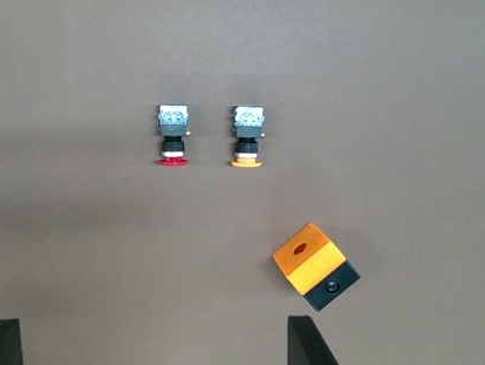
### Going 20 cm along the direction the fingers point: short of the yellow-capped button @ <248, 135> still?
yes

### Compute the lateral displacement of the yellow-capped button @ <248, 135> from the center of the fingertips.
right 9.6 cm

